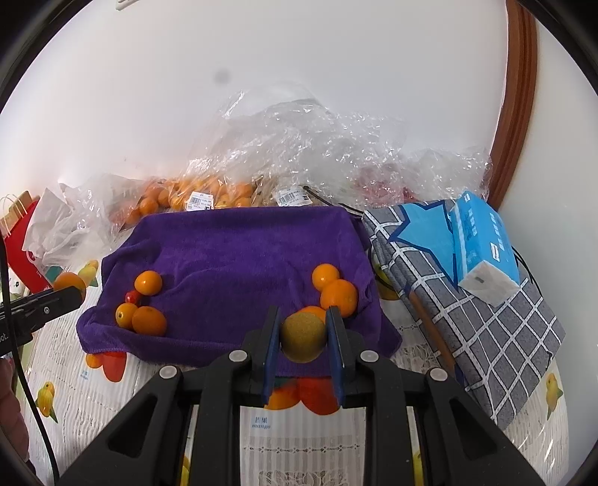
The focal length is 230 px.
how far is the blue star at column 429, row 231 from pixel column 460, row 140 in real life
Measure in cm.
It comes to 29.0 cm.
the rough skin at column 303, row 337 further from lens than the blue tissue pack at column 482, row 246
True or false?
False.
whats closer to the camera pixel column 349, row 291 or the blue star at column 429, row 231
Going with pixel column 349, row 291.
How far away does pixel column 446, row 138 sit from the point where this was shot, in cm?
Roughly 37.6 cm.
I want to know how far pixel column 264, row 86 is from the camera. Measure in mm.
Close to 322 mm.
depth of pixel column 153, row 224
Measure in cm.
Around 31.3 cm.
